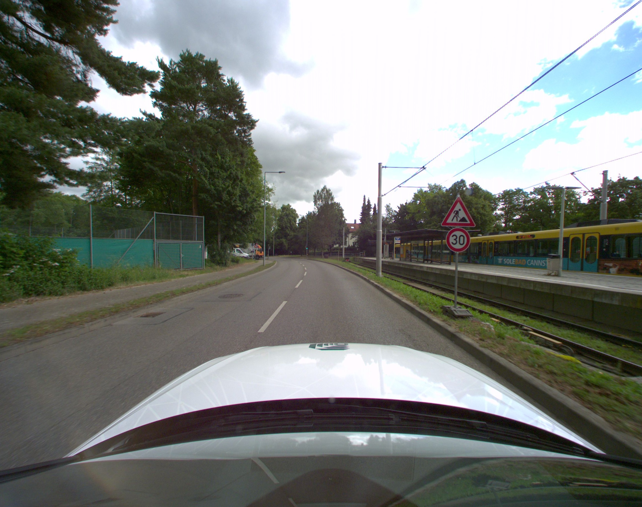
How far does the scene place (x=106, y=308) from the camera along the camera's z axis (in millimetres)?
6206

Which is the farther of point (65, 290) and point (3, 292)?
point (65, 290)

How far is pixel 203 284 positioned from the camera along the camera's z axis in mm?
10984

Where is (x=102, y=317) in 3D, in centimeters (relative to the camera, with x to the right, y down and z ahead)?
(-495, 144, 533)

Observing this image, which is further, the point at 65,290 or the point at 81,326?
the point at 65,290

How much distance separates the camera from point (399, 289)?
355 inches

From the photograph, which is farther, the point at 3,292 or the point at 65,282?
the point at 65,282

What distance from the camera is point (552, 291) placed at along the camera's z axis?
7.94 metres

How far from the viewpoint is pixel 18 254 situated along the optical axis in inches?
297

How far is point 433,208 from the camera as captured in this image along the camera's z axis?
142ft

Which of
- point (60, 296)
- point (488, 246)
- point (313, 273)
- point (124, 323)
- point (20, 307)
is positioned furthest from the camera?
point (488, 246)

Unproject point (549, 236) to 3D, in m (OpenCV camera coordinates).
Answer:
(13.93, -0.94, 14.96)

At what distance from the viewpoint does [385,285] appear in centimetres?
1030

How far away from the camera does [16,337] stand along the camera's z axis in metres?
4.02

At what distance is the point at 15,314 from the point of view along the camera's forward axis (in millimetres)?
5447

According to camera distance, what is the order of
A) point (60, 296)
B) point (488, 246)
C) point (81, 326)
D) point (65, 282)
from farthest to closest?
point (488, 246), point (65, 282), point (60, 296), point (81, 326)

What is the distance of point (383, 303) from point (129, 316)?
6.66 metres

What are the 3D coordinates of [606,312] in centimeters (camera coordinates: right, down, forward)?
(819, 175, 700)

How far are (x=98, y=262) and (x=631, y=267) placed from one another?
27.3 m

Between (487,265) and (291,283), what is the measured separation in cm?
1624

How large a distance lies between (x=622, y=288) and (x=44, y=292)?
665 inches

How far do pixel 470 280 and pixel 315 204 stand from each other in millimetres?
37594

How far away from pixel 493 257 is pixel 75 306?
79.2ft
